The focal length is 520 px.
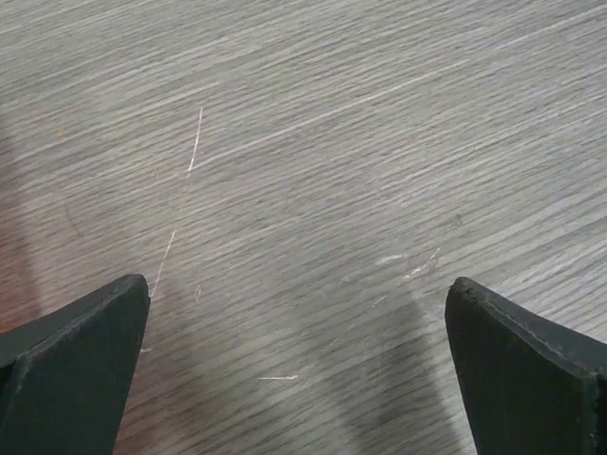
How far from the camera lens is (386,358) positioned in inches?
6.69

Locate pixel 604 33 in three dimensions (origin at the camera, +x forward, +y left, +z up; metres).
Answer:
(0.219, -0.130, 0.084)

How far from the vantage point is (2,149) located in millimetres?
198

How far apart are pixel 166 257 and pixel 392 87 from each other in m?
0.112

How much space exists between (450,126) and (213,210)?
9.8 cm

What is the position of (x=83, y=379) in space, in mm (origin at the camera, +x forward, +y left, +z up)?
(108, 46, -32)

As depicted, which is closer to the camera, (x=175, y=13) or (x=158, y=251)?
(x=158, y=251)

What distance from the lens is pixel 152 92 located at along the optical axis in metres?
0.208

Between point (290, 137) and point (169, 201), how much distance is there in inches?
2.06

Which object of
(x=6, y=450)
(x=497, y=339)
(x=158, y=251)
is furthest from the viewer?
(x=158, y=251)

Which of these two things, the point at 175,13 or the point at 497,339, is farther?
the point at 175,13

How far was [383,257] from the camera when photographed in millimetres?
183

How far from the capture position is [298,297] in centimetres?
17.7

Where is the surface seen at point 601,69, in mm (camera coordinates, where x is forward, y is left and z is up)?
(213, -125, 66)

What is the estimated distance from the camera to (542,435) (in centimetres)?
9.0

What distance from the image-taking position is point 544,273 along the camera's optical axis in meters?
0.180

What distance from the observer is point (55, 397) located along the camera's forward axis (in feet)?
0.314

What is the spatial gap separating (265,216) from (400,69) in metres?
0.085

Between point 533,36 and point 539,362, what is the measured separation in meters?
0.176

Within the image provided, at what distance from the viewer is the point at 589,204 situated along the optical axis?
190 mm

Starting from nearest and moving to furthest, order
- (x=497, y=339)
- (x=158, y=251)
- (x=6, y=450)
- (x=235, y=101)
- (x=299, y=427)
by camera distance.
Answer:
(x=6, y=450) < (x=497, y=339) < (x=299, y=427) < (x=158, y=251) < (x=235, y=101)

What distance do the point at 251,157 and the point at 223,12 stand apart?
0.073 metres

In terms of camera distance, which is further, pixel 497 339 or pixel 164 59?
pixel 164 59
